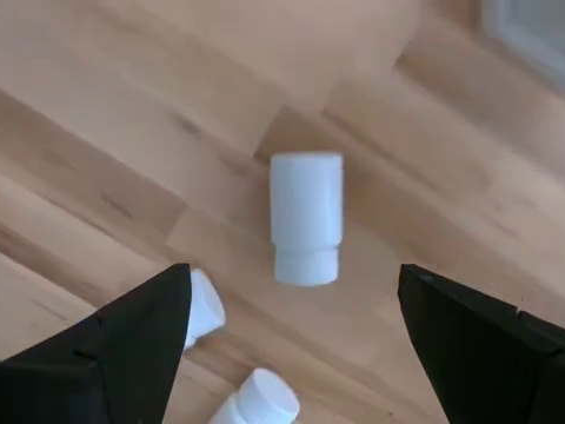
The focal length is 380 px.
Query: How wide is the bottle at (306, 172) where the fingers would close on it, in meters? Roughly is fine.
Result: 0.04 m, roughly.
